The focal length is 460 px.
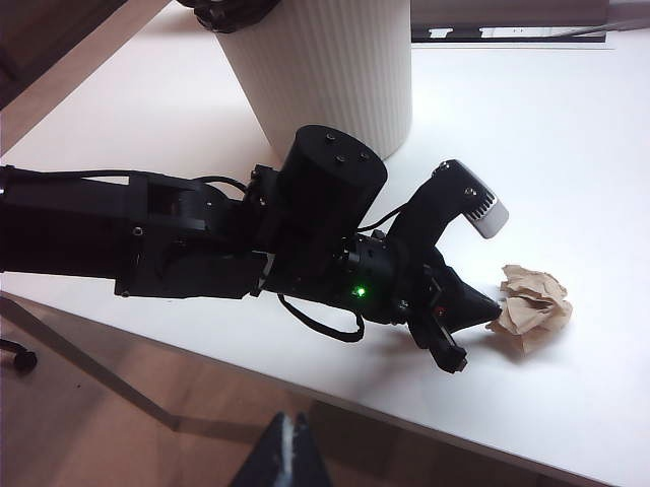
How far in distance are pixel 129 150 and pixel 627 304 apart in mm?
674

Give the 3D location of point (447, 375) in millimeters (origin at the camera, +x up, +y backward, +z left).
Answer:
(-113, -390, -98)

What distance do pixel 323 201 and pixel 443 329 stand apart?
0.132 metres

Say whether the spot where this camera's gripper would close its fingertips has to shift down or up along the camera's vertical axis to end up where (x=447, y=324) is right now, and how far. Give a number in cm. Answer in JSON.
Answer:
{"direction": "down", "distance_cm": 2.6}

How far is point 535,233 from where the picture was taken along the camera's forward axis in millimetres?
458

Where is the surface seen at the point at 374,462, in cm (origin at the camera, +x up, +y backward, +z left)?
(-51.8, -109.0, -10.2)

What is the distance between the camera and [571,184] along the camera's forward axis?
487 mm

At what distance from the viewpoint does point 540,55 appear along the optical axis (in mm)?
636

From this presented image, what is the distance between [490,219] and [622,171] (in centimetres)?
27.3

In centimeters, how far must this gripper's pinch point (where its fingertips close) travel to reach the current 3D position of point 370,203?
18.5

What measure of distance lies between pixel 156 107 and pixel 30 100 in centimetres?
253.3

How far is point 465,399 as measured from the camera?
0.375 m

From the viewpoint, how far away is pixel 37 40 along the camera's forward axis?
2971mm

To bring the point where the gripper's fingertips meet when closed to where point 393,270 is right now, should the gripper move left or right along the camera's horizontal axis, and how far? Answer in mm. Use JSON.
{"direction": "right", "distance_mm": 53}

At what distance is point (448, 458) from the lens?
106.3 cm

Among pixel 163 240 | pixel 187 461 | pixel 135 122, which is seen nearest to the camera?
pixel 163 240

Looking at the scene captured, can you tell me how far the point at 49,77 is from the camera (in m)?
2.895

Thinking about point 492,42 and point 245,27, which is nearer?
point 245,27

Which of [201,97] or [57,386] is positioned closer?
[201,97]

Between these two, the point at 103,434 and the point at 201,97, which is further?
the point at 103,434

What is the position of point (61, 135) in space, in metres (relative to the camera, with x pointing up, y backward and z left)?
(0.182, -0.790, 0.458)

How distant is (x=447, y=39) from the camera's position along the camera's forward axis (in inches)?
27.93

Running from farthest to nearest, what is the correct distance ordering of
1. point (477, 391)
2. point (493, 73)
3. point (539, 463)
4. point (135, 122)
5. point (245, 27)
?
point (135, 122)
point (493, 73)
point (245, 27)
point (477, 391)
point (539, 463)

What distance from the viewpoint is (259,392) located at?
4.138 feet

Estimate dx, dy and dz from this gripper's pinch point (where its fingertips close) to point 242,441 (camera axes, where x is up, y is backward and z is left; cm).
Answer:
(-47.4, -109.0, 21.8)

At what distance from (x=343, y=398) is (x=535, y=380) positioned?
0.157m

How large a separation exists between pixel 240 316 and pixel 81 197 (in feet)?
0.853
